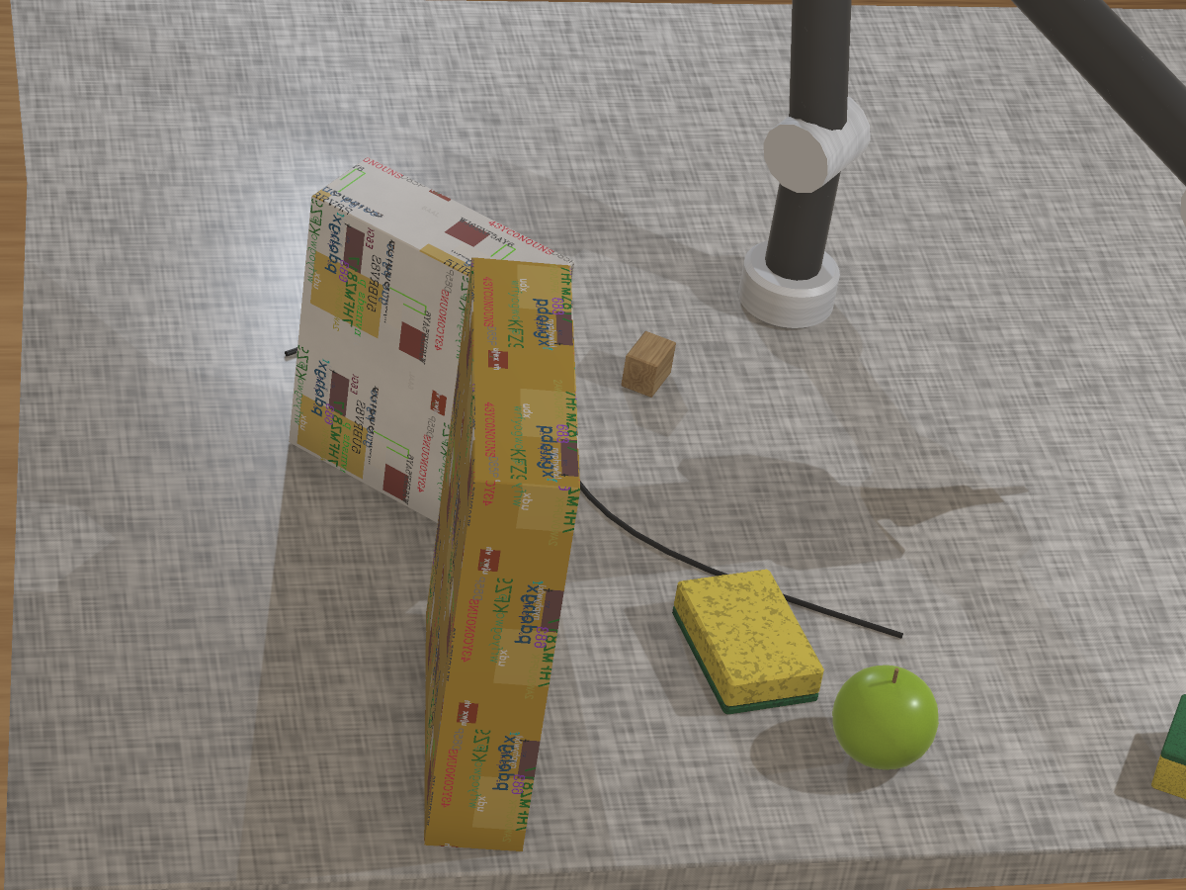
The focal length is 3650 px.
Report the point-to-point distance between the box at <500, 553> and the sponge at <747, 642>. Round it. 1 foot
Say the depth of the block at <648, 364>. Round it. 8 feet
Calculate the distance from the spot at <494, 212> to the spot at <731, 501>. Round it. 1 foot
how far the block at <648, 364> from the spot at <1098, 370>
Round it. 1 foot
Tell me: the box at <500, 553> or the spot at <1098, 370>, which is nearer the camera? the box at <500, 553>
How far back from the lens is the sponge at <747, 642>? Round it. 7 feet
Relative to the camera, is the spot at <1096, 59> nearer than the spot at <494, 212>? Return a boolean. true
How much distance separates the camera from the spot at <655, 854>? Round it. 7 feet
